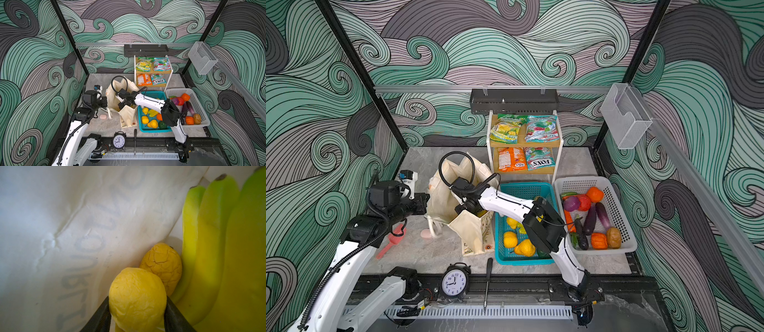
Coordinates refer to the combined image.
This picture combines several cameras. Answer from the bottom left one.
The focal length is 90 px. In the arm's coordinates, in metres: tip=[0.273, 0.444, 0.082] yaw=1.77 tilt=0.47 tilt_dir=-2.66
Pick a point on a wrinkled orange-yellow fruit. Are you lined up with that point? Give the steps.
Wrinkled orange-yellow fruit: pixel (162, 266)
Where the gripper would land: (135, 300)
Offset right in the image ≈ 0.028 m
Offset up in the image ≈ 0.031 m
Image right, in the arm's axes = (cos(yaw), sin(yaw)) = (cos(1.77), sin(1.77)) = (-0.198, 0.980)
Image up, in the arm's axes = (-sin(yaw), cos(yaw)) = (-0.980, -0.198)
Move = offset right · image right + offset up · image up = 0.028 · (-0.198, 0.980) + 0.031 · (-0.980, -0.198) = (-0.036, 0.021) m
Target = tip + move = (0.273, 0.444) + (-0.036, 0.021) = (0.237, 0.465) m
Length of the move = √((-0.036)² + 0.021²) = 0.042 m
Lined up (within 0.02 m)? 0.042 ≥ 0.02, so no
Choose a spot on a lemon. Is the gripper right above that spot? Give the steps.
Lemon: pixel (135, 288)
Where the gripper would land: (135, 300)
Offset right in the image ≈ 0.003 m
Offset up in the image ≈ 0.022 m
Image right, in the arm's axes = (cos(yaw), sin(yaw)) = (cos(1.77), sin(1.77)) = (-0.198, 0.980)
Image up, in the arm's axes = (-sin(yaw), cos(yaw)) = (-0.980, -0.198)
Move = offset right · image right + offset up · image up = 0.003 · (-0.198, 0.980) + 0.022 · (-0.980, -0.198) = (-0.022, -0.001) m
Target = tip + move = (0.273, 0.444) + (-0.022, -0.001) = (0.251, 0.443) m
Length of the move = √((-0.022)² + (-0.001)²) = 0.022 m
Lined up (within 0.02 m)? 0.022 ≥ 0.02, so no
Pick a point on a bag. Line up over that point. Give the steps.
Bag: pixel (72, 223)
Where the gripper would land: (135, 300)
Offset right in the image ≈ -0.035 m
Offset up in the image ≈ 0.065 m
Image right, in the arm's axes = (cos(yaw), sin(yaw)) = (cos(1.77), sin(1.77)) = (-0.198, 0.980)
Image up, in the arm's axes = (-sin(yaw), cos(yaw)) = (-0.980, -0.198)
Move = offset right · image right + offset up · image up = -0.035 · (-0.198, 0.980) + 0.065 · (-0.980, -0.198) = (-0.057, -0.047) m
Target = tip + move = (0.273, 0.444) + (-0.057, -0.047) = (0.216, 0.397) m
Length of the move = √((-0.057)² + (-0.047)²) = 0.074 m
Lined up before the move (within 0.02 m)? 0.074 ≥ 0.02, so no
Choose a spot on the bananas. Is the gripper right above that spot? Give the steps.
Bananas: pixel (213, 238)
Where the gripper would land: (135, 300)
Offset right in the image ≈ 0.066 m
Offset up in the image ≈ 0.057 m
Image right, in the arm's axes = (cos(yaw), sin(yaw)) = (cos(1.77), sin(1.77)) = (-0.198, 0.980)
Image up, in the arm's axes = (-sin(yaw), cos(yaw)) = (-0.980, -0.198)
Move = offset right · image right + offset up · image up = 0.066 · (-0.198, 0.980) + 0.057 · (-0.980, -0.198) = (-0.069, 0.053) m
Target = tip + move = (0.273, 0.444) + (-0.069, 0.053) = (0.204, 0.497) m
Length of the move = √((-0.069)² + 0.053²) = 0.087 m
Lined up (within 0.02 m)? 0.087 ≥ 0.02, so no
